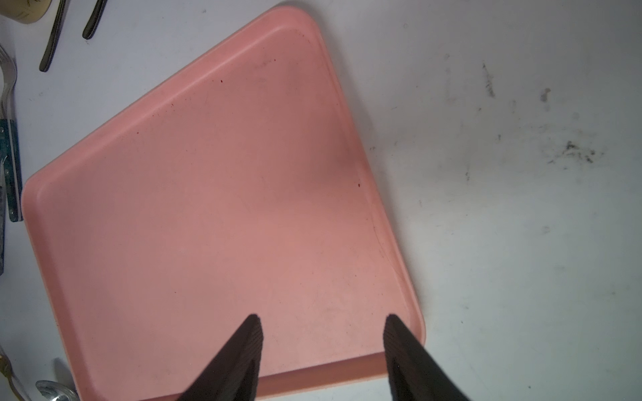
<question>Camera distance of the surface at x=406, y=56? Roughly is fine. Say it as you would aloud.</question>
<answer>sixteen centimetres</answer>
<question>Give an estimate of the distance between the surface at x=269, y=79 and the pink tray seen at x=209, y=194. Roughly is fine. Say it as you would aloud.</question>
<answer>eleven centimetres</answer>
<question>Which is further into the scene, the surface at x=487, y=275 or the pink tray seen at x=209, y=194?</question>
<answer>the pink tray seen at x=209, y=194</answer>
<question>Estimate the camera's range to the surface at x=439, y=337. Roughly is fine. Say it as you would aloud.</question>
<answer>seventeen centimetres</answer>
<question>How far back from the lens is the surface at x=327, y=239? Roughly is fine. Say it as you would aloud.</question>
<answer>eighteen centimetres</answer>
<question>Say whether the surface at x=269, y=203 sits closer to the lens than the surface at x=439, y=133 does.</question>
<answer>no</answer>
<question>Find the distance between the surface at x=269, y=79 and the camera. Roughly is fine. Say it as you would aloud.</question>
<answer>nineteen centimetres</answer>
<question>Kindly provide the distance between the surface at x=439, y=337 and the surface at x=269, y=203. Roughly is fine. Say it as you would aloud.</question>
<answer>sixteen centimetres</answer>
